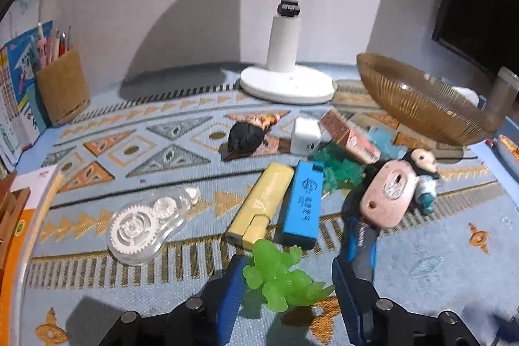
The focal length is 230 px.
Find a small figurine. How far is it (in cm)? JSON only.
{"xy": [422, 159], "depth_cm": 19.4}
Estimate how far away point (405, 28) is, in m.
0.359
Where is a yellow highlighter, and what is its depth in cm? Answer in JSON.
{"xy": [248, 228], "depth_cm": 14.6}
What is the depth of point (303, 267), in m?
0.145
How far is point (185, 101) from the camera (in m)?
0.274
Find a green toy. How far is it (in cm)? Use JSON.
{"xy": [285, 286], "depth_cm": 11.3}
